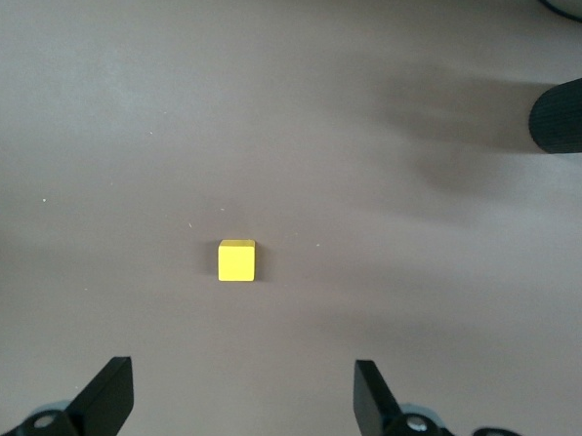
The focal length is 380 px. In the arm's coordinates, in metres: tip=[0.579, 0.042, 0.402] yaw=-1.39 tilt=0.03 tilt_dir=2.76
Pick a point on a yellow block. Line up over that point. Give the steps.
Yellow block: pixel (237, 261)
Going straight down, the gripper lands at: (266, 233)
Error right in the picture ≈ -0.039 m
Error up in the picture ≈ -0.032 m
Picture right, in the arm's axes = (cos(yaw), sin(yaw)) = (cos(-1.39), sin(-1.39)) = (0.180, -0.984)
Picture up, in the arm's axes = (-sin(yaw), cos(yaw)) = (0.984, 0.180)
Move = error right · picture right + error up · picture up = -0.039 · (0.180, -0.984) + (-0.032) · (0.984, 0.180) = (-0.039, 0.033) m
Target = tip + move = (0.579, 0.042) + (-0.039, 0.033) = (0.540, 0.075) m
Length of the move = √((-0.039)² + 0.033²) = 0.051 m
Lined up to begin with (within 0.02 m)? 0.051 ≥ 0.02, so no
